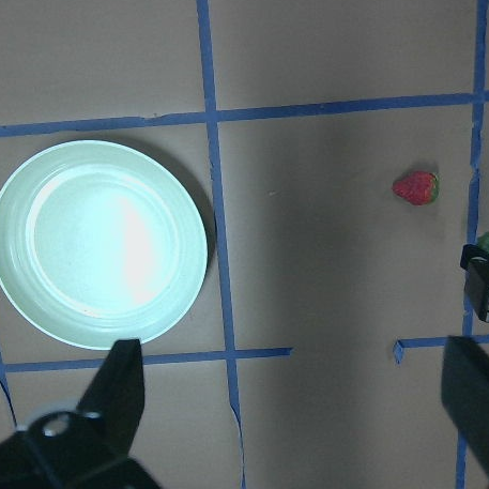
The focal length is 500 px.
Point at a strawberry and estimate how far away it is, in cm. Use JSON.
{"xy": [419, 188], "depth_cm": 43.6}
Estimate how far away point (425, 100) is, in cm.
44.3
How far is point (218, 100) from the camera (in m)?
0.441
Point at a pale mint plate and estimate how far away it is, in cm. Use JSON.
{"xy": [98, 238], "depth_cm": 46.9}
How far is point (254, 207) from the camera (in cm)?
46.7
